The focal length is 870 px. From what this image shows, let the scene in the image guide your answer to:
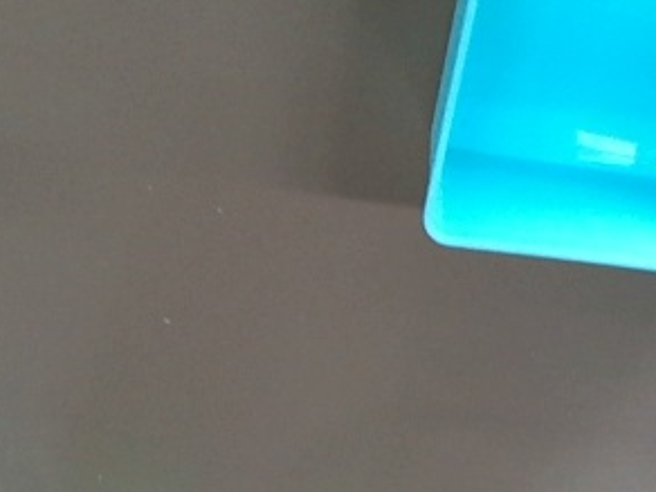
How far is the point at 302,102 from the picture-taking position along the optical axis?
19.91 inches

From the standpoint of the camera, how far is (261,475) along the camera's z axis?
2.096 ft

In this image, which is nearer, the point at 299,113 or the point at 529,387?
the point at 299,113

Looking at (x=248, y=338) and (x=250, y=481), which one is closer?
(x=248, y=338)

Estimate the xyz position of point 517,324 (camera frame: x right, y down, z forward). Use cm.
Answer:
(12.6, 5.3, 57.0)

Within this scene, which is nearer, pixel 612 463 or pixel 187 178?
pixel 187 178

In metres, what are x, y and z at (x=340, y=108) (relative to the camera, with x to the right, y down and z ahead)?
(0.007, -0.076, 0.506)

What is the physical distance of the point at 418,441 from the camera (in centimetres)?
62.0

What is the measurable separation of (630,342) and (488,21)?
0.775 ft

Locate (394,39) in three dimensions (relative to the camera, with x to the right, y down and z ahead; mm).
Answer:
(36, -110, 487)

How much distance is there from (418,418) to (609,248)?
230 mm

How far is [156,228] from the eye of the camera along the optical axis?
21.46 inches

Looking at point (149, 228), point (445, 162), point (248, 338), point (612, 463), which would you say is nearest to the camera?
point (445, 162)

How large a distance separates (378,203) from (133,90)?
0.15 metres

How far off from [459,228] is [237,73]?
0.16m

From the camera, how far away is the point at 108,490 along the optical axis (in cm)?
65.2

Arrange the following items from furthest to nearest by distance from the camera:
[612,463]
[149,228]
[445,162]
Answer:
[612,463] > [149,228] > [445,162]

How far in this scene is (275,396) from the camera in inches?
23.76

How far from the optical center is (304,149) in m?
0.52

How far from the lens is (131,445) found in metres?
0.63

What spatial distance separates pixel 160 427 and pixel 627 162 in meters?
0.36

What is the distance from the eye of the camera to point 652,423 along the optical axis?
0.61 m
